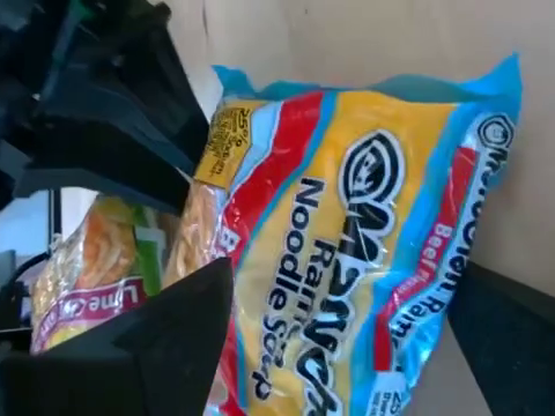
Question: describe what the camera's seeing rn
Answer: A Maruchan ramen noodle soup packet sits by a black gripper on a tan surface, with another lime-labelled packet behind it on the left.

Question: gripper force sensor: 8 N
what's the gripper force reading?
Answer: 8 N

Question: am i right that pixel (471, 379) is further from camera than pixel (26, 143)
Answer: No.

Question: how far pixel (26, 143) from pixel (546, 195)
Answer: About 178 mm.

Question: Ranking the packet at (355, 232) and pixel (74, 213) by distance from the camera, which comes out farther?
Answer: Pixel (74, 213).

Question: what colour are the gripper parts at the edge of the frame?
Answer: black

